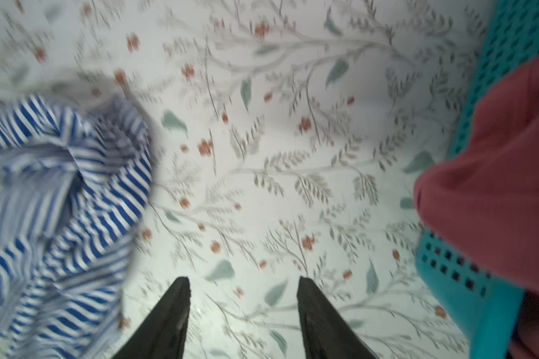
Moving the striped cloth at (41, 224) so it sits at the basket at (467, 285): farther from the camera, or closer to the camera? Format: JSON
=> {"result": "closer"}
The striped cloth at (41, 224) is where the basket at (467, 285) has to end up. Which way does it move, left or right? Format: JSON
=> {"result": "left"}
For moving the basket at (467, 285) to the striped cloth at (41, 224), state the direction in the image: up or down. Format: JSON
=> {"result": "up"}
